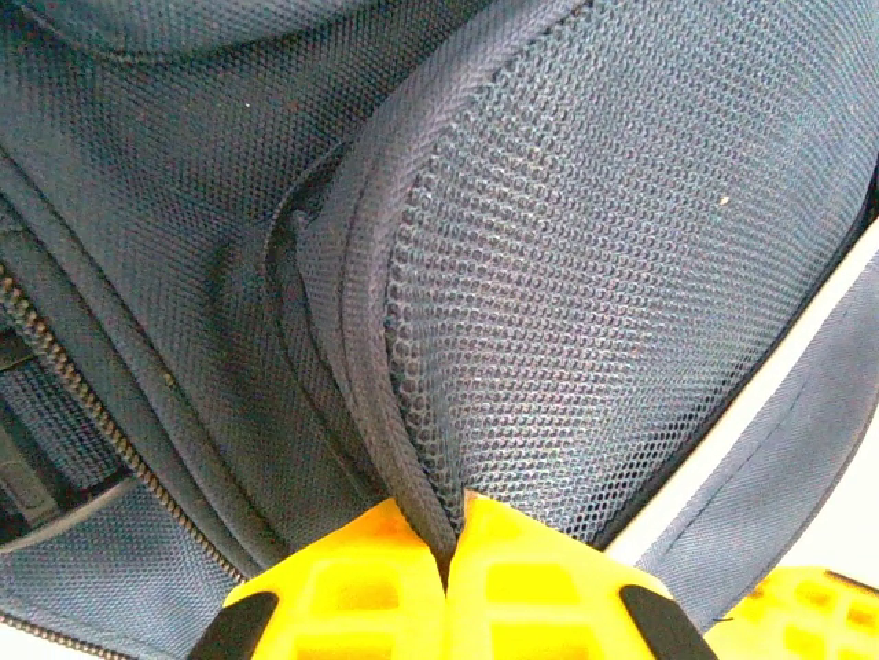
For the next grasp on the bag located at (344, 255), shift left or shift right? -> left
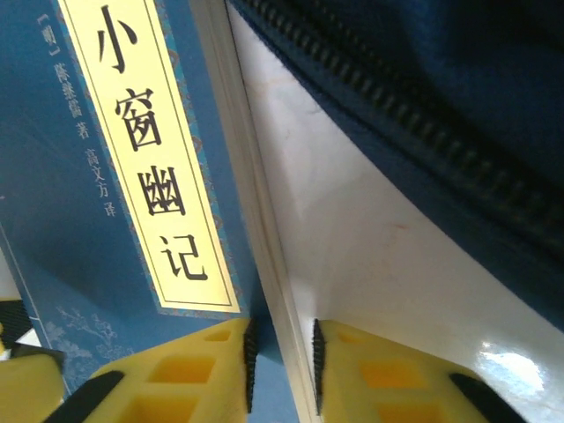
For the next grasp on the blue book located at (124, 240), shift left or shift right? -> left
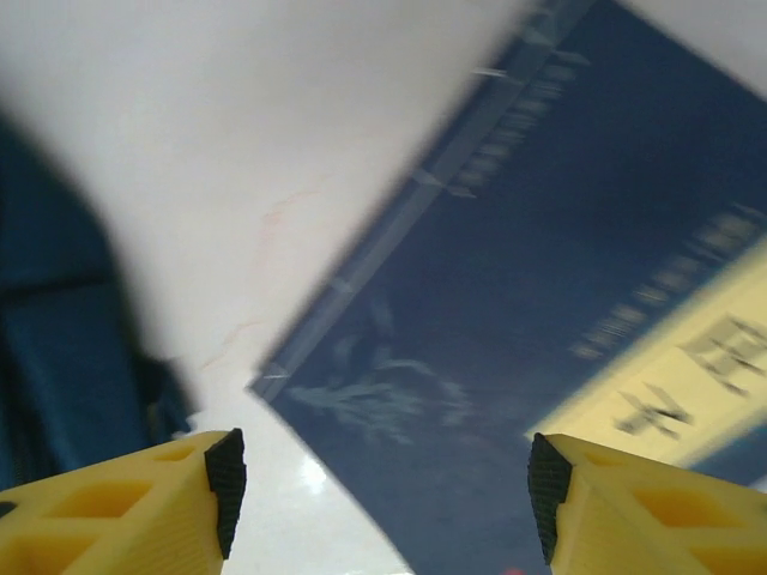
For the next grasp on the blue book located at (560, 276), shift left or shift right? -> right
